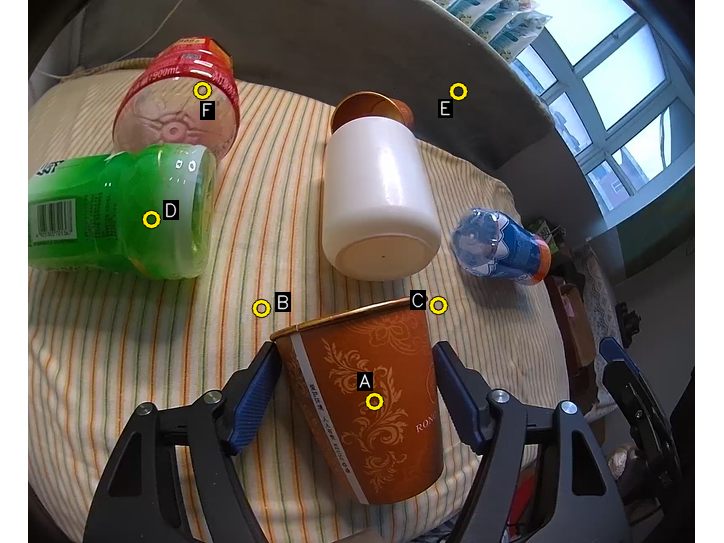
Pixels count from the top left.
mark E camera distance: 0.293 m
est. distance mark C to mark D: 0.193 m
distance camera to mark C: 0.196 m
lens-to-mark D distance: 0.071 m
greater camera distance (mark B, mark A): mark B
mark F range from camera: 0.086 m
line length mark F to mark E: 0.365 m
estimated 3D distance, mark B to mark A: 0.082 m
